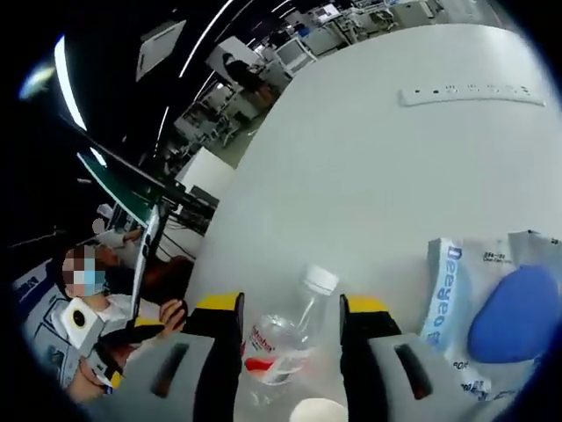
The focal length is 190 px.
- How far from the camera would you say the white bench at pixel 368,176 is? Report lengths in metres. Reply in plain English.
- In camera coordinates, the white bench at pixel 368,176 has a depth of 0.20 meters.
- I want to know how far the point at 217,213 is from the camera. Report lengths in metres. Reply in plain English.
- The point at 217,213 appears at a camera distance of 0.46 meters.
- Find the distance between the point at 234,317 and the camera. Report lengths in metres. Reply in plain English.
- Looking through the camera, the point at 234,317 is about 0.08 meters away.
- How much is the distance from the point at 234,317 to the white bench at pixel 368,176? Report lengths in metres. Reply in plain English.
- The real-world distance between the point at 234,317 and the white bench at pixel 368,176 is approximately 0.20 meters.
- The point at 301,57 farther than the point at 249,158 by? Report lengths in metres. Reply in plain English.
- Taking the point at 249,158 as the reference, the point at 301,57 is farther away by 1.47 meters.
